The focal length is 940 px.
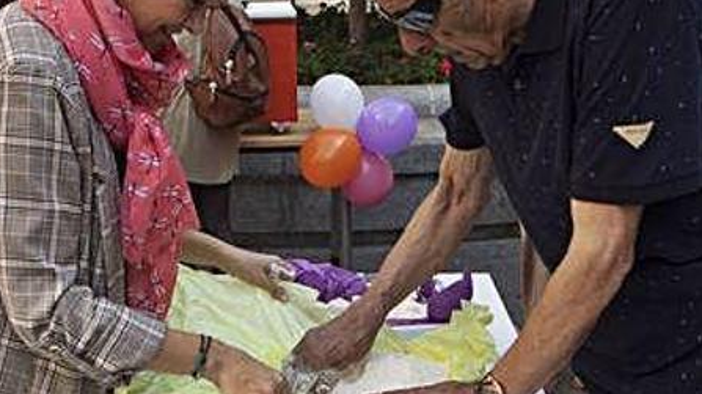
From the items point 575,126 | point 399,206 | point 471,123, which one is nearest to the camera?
point 575,126

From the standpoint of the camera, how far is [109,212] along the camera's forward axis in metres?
1.26

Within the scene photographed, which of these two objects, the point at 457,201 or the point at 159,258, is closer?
the point at 159,258

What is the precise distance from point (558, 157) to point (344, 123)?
7.18 ft

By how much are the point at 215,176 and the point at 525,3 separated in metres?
2.20

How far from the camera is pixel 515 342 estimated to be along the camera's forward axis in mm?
1328

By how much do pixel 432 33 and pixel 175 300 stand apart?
75 centimetres

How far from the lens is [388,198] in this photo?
405 centimetres

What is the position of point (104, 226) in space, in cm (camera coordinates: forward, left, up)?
(125, 33, -4)

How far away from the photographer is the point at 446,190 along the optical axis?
173 cm

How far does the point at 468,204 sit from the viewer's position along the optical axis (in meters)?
1.72

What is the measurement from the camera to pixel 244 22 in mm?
3079

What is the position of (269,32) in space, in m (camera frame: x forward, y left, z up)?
(3.58, 0.31, 0.63)

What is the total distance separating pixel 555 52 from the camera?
1.22m

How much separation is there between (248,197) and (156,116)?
8.70 feet

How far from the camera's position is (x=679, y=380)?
135 cm

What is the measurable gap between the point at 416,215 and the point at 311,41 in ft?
14.4

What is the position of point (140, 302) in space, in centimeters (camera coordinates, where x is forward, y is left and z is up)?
(138, 31, -15)

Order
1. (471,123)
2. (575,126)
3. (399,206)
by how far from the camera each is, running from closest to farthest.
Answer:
(575,126) < (471,123) < (399,206)

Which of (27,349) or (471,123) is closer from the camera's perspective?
(27,349)

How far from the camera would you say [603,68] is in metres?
1.15

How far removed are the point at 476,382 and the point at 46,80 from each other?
724 mm

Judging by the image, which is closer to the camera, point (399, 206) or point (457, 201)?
point (457, 201)
